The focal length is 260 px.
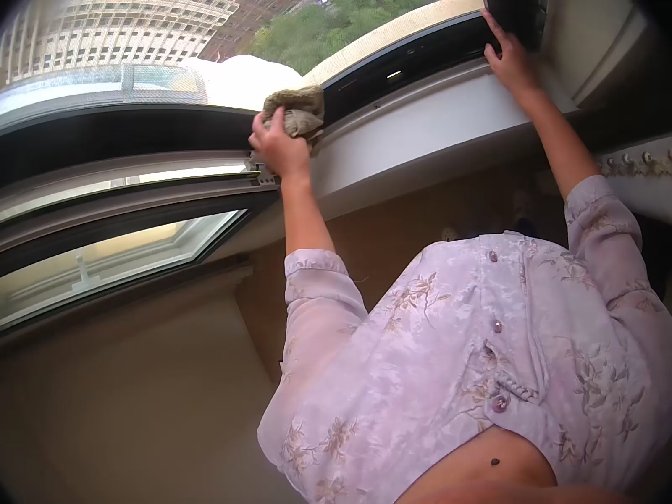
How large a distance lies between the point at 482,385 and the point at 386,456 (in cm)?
8.3

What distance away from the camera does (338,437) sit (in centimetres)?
16.0

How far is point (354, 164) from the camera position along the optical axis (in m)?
0.493

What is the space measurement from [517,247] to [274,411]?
28.8cm

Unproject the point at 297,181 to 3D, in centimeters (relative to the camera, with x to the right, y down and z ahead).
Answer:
(-5.8, -11.0, 38.8)

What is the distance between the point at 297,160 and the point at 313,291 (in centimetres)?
20.1

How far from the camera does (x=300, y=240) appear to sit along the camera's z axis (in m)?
0.402

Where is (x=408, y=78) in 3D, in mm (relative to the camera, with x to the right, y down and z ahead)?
(131, -311, 376)

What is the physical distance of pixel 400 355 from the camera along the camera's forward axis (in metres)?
0.200

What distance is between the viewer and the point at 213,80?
4.746 feet

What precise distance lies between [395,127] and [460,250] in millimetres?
284

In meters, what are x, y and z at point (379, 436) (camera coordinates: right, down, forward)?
(0.033, 0.132, 0.150)

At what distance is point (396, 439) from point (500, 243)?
213 mm

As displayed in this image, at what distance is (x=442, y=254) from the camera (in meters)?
0.264

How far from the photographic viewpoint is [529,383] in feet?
0.412

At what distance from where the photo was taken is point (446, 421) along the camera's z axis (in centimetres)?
13.6

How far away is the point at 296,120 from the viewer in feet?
1.293
